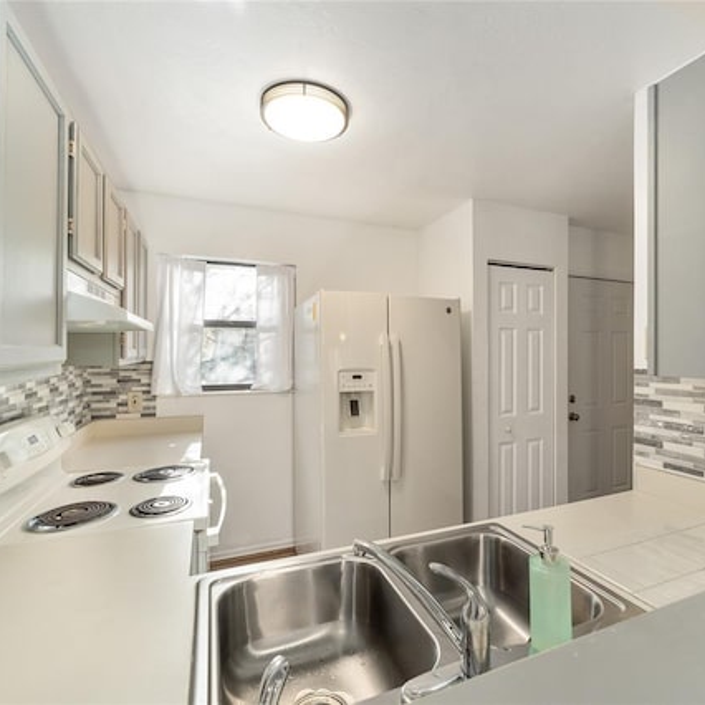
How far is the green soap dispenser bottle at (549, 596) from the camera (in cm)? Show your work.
Opposite edges: (546, 524), (551, 648)
Physical span ≈ 24.3 cm
Span in pixels = sqrt((551 - 546)^2 + (648 - 524)^2) = 124 px
Focal length ≈ 420 px
Depth = focal length * physical span / span in pixels = 420 * 24.3 / 124 = 82.3 cm
